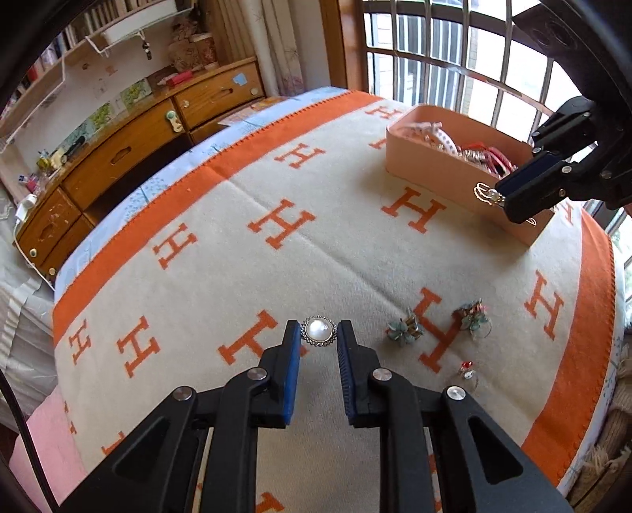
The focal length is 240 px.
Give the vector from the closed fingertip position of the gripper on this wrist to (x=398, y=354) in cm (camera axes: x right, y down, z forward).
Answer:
(5.3, 2.0, 0.8)

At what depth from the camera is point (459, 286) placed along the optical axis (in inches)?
6.13

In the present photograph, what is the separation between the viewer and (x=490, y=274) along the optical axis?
0.510 ft

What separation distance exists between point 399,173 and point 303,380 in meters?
0.205

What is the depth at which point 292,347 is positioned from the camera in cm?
9.7

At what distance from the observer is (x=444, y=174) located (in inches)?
7.29

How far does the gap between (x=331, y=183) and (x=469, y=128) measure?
198mm

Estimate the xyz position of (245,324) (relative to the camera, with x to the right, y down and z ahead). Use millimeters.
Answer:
(-48, 40, 163)

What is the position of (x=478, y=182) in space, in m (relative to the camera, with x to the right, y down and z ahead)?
(0.141, -0.073, 0.165)

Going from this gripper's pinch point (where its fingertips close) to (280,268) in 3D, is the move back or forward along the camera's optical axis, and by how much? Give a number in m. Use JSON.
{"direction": "forward", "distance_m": 0.053}

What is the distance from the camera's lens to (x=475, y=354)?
128 mm

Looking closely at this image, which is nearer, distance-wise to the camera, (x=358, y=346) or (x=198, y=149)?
(x=358, y=346)

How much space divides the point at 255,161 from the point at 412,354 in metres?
0.264

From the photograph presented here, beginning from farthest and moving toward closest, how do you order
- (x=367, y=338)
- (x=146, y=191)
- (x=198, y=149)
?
(x=198, y=149) > (x=146, y=191) > (x=367, y=338)

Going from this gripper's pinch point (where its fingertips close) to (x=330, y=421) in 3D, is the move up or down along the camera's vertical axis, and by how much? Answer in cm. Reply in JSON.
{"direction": "down", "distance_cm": 5.6}

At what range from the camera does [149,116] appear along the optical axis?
1.781ft

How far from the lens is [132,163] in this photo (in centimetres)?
60.6

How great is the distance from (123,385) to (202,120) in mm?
864

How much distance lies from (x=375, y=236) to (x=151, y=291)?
0.206 meters

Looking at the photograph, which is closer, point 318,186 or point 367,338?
point 367,338

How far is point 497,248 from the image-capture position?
0.166 meters

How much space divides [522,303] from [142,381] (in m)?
0.310

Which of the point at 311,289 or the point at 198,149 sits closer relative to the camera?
the point at 311,289

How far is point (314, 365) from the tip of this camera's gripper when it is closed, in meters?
0.029

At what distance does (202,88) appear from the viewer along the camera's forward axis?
1.961ft

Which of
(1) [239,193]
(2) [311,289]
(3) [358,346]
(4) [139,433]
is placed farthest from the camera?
(1) [239,193]

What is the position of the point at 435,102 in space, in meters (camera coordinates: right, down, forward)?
(0.784, -1.072, 1.166)
